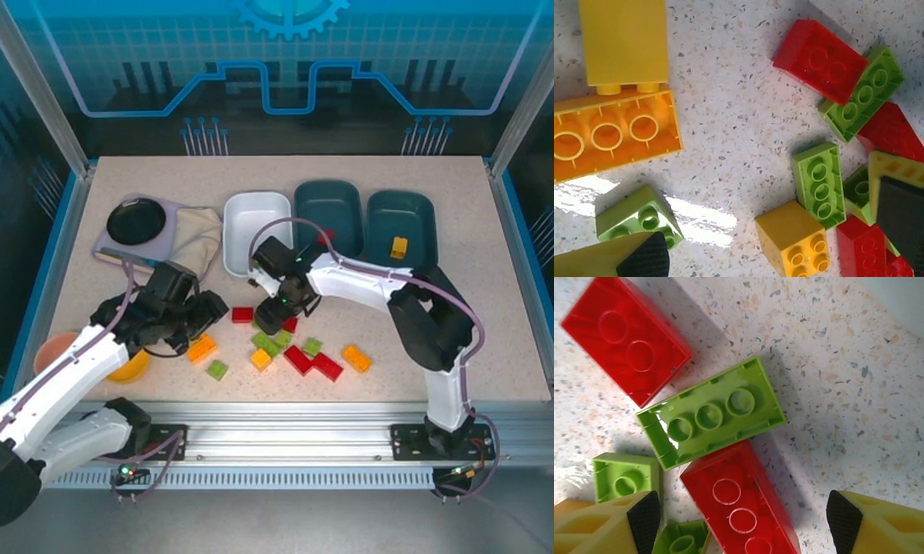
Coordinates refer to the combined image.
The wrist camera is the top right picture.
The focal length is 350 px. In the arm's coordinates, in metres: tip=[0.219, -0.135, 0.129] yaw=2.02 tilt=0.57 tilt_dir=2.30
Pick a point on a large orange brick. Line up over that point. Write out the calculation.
Large orange brick: at (597, 137)
Where the gripper would land: (678, 126)
Error right in the image ~ -0.039 m
Error up in the image ~ 0.008 m (measured in the arm's xy plane; from this camera angle, the point appears below the landing spot)
Image right, in the arm's axes = (cos(yaw), sin(yaw)) = (cos(2.02), sin(2.02)) = (-0.434, 0.901)
Image up, in the arm's axes = (-sin(yaw), cos(yaw)) = (-0.901, -0.434)
Move = error right * image right + error up * image up = -0.039 * (-0.434, 0.901) + 0.008 * (-0.901, -0.434) = (0.010, -0.039) m
Target = tip + move = (0.219, -0.135) + (0.010, -0.039) = (0.229, -0.174) m
Length of the move = sqrt(0.010**2 + (-0.039)**2) = 0.040 m
Already lined up (within 0.02 m)? 0.040 >= 0.02, so no
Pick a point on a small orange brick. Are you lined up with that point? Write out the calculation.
Small orange brick: at (794, 242)
Where the gripper would land: (678, 126)
Error right in the image ~ 0.052 m
Error up in the image ~ -0.072 m
Image right, in the arm's axes = (cos(yaw), sin(yaw)) = (cos(2.02), sin(2.02)) = (-0.434, 0.901)
Image up, in the arm's axes = (-sin(yaw), cos(yaw)) = (-0.901, -0.434)
Move = error right * image right + error up * image up = 0.052 * (-0.434, 0.901) + (-0.072) * (-0.901, -0.434) = (0.042, 0.078) m
Target = tip + move = (0.219, -0.135) + (0.042, 0.078) = (0.261, -0.057) m
Length of the move = sqrt(0.042**2 + 0.078**2) = 0.089 m
Lined up (within 0.02 m)? 0.089 >= 0.02, so no
